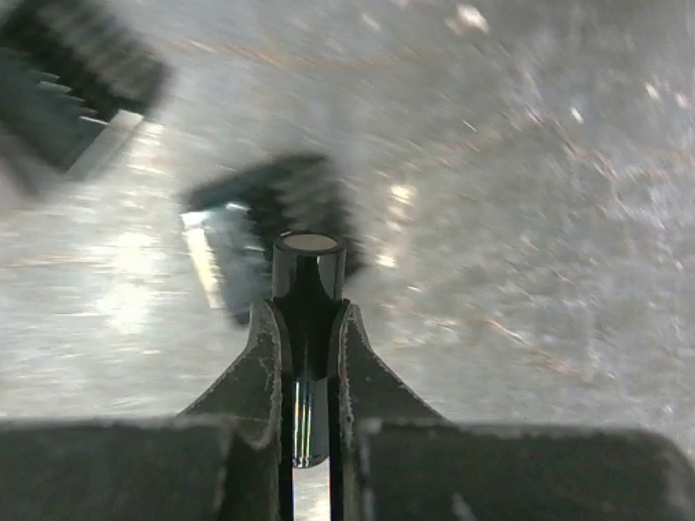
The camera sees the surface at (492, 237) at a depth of 0.187 meters.
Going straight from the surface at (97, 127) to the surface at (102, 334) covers 0.074 meters.
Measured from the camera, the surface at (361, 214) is 0.181 meters away.
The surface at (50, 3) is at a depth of 0.149 meters.
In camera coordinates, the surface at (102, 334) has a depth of 0.187 meters.
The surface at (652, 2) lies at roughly 0.168 meters from the camera.
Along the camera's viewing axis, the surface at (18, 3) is 0.148 meters out.
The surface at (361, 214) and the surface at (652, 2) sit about 0.112 meters from each other.
